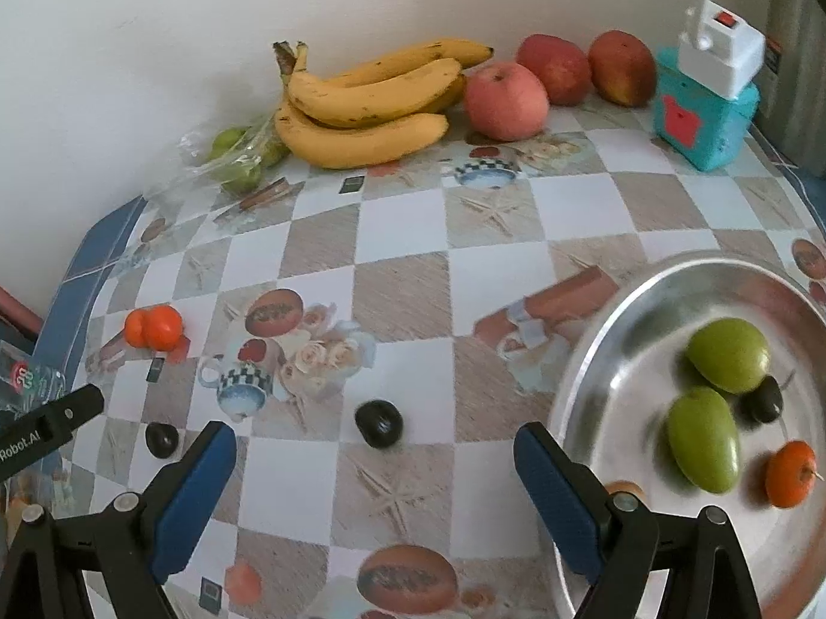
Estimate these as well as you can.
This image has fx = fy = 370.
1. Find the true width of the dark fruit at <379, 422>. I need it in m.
0.022m
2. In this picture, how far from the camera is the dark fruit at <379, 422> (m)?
0.181m
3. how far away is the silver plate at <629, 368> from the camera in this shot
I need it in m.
0.159m
